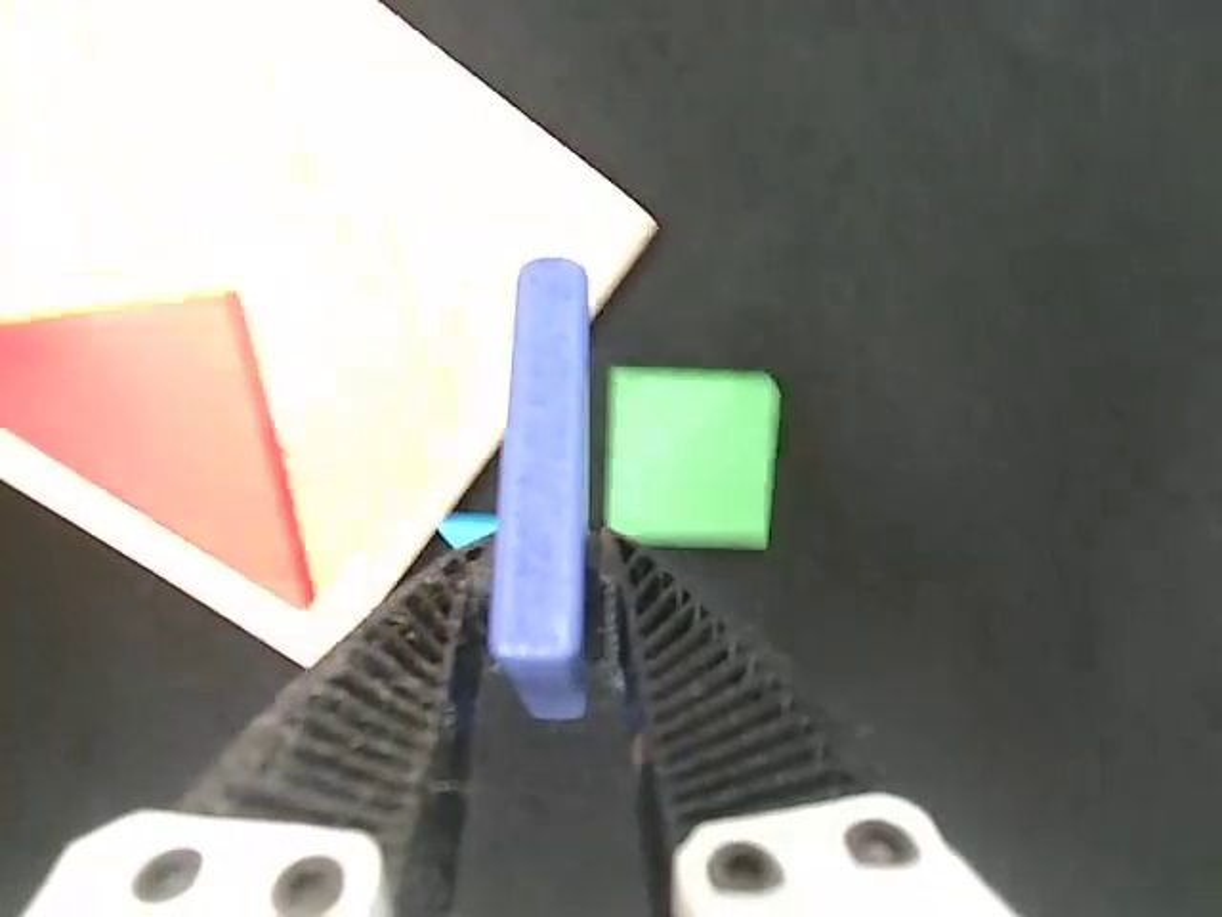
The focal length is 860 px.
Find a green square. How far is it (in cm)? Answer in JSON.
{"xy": [692, 457], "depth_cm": 19.1}
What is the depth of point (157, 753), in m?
0.199
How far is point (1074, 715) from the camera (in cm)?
22.9
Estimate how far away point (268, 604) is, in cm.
18.8
